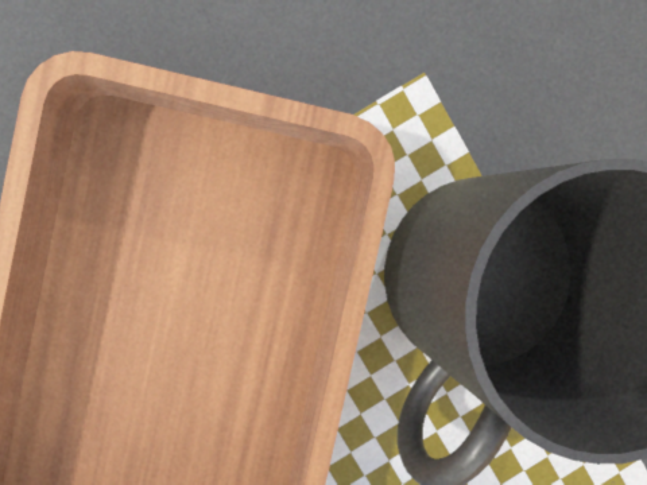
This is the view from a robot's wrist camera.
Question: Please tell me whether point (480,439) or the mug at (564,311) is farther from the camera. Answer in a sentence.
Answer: Of the pair point (480,439) and the mug at (564,311), the one farther out is the mug at (564,311).

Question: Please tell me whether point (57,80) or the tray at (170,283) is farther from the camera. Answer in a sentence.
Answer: Of the pair point (57,80) and the tray at (170,283), the one farther out is the tray at (170,283).

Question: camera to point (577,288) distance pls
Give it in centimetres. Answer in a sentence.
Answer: Along the camera's viewing axis, point (577,288) is 26.7 cm out.

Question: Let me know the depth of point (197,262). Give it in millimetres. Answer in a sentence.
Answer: In camera coordinates, point (197,262) has a depth of 254 mm.

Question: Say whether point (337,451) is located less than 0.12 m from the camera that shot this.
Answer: No

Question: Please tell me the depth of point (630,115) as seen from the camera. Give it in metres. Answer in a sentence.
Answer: Point (630,115) is at a depth of 0.277 m.

